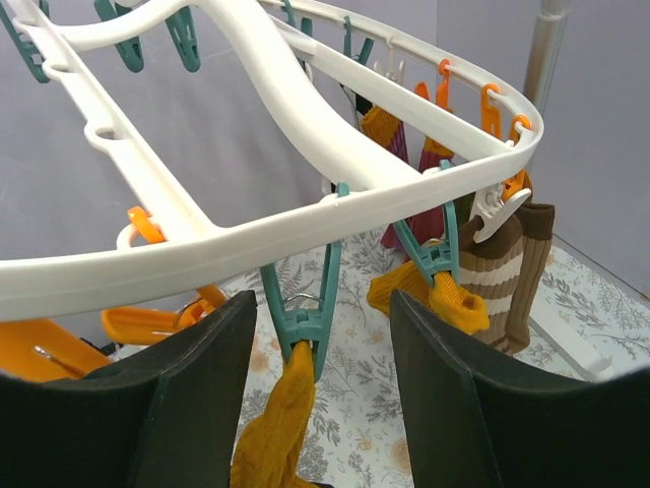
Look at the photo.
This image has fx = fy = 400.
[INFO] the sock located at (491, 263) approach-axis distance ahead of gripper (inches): 4
